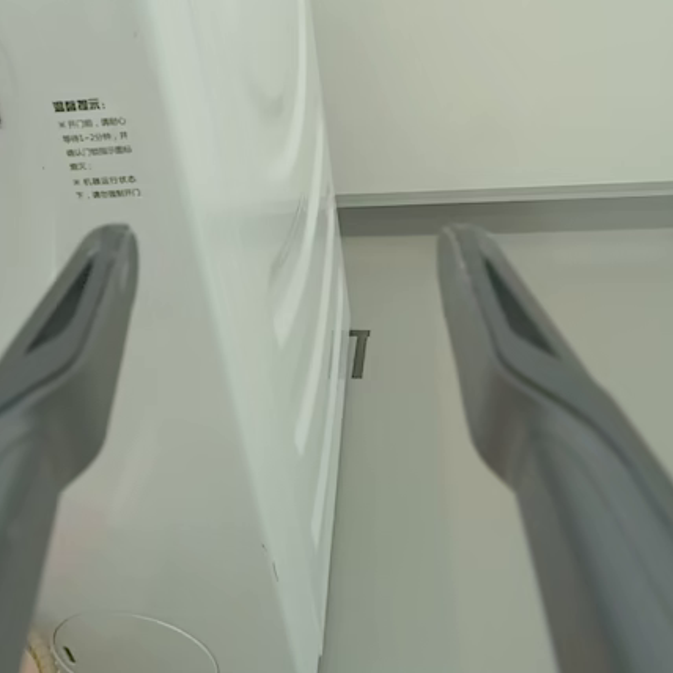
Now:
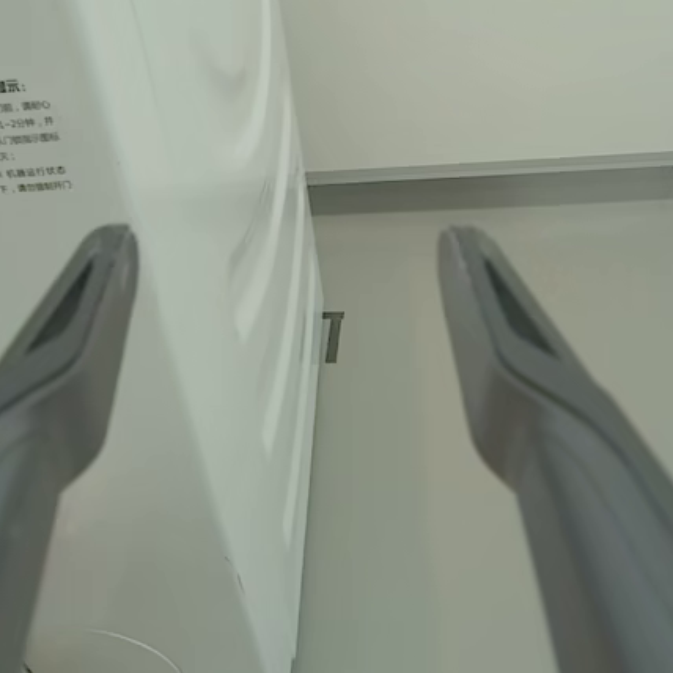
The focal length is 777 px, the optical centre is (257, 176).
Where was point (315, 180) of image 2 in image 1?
[345, 201]
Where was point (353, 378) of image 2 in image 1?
[377, 393]
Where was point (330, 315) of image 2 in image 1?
[357, 333]
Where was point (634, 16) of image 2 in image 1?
[655, 49]
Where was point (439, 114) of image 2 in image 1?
[464, 140]
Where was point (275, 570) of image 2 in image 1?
[306, 566]
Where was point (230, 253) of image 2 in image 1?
[270, 263]
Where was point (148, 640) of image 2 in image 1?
[186, 627]
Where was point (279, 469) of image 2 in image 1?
[310, 472]
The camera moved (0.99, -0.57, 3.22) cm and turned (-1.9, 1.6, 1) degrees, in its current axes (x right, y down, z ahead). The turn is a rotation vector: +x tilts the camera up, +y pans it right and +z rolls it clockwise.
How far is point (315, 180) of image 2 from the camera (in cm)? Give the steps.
Same point in image 1: (345, 201)
Lens distortion: small
With the camera's turn undone = (345, 201) rotated by (1.9, -1.6, -1) degrees = (323, 174)
Shift in x = 323 - 315 = 8 px, too small to triangulate
Depth ~ 90.3 cm
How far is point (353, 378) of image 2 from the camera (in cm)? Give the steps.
Same point in image 1: (377, 393)
Lens distortion: small
With the camera's turn undone = (377, 393) rotated by (1.9, -1.6, -1) degrees = (357, 363)
Shift in y = 363 - 378 = -15 px
Pixels from centre = 363 - 176 = 187 px
Depth = (focal length * move down - pixels from centre * move ahead) / shift = (777 * (-0.57) - 187 * 3.22) / (-15) = (-442.89 - 602.14) / (-15) = -1045.03 / (-15) = 69.7 cm
